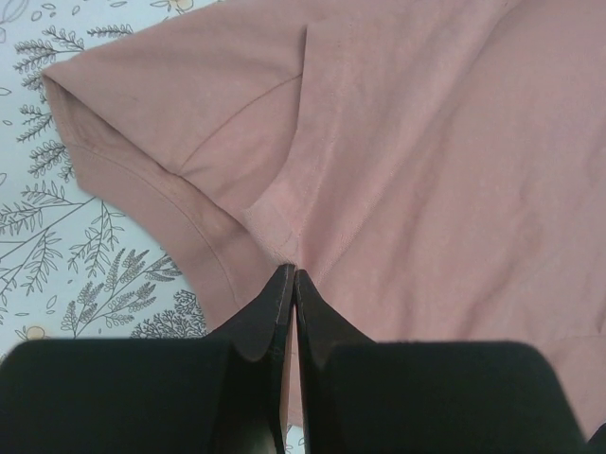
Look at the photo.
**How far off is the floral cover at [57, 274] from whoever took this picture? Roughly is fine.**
Close to 22 centimetres.

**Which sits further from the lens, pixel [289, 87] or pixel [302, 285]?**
It would be pixel [289, 87].

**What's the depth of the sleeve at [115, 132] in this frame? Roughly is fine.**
Estimated at 22 centimetres.

